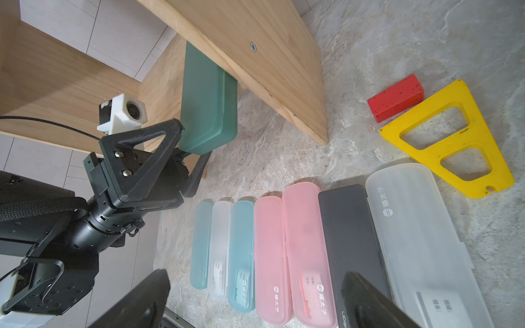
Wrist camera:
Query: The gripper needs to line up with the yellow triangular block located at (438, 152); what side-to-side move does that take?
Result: 23 cm right
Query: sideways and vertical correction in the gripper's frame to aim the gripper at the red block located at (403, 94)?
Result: 20 cm right and 7 cm up
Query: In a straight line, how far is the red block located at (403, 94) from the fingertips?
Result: About 30 cm
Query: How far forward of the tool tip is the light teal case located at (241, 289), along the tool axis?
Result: About 19 cm
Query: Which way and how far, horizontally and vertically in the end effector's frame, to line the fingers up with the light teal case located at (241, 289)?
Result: 3 cm left and 31 cm down
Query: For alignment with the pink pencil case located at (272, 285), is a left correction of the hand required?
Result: No
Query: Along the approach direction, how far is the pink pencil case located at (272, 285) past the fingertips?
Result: About 17 cm
